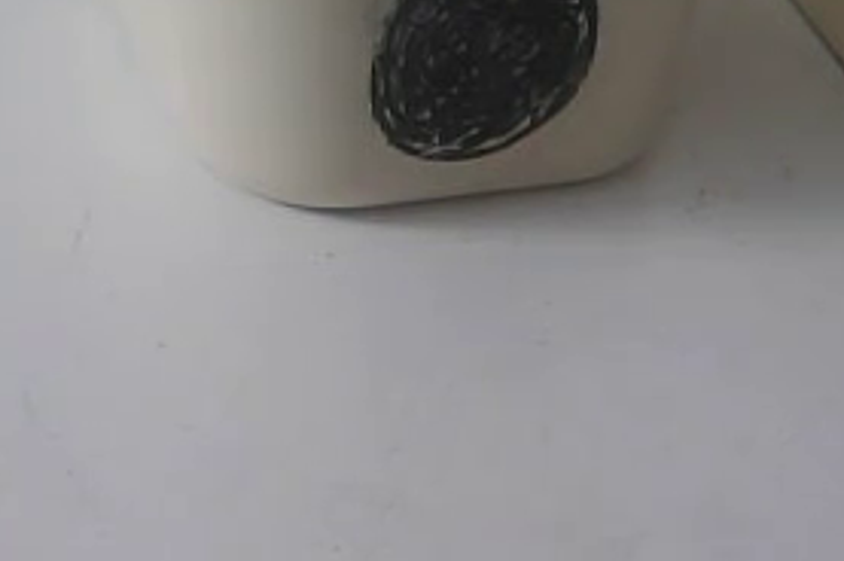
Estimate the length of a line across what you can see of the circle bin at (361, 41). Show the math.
Real span: about 18.3 cm
Edges: (126, 21), (687, 21)
Apparent span = 687 - 126 = 561 px
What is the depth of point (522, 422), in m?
0.413
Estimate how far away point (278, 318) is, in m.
0.435
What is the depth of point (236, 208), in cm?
47.5
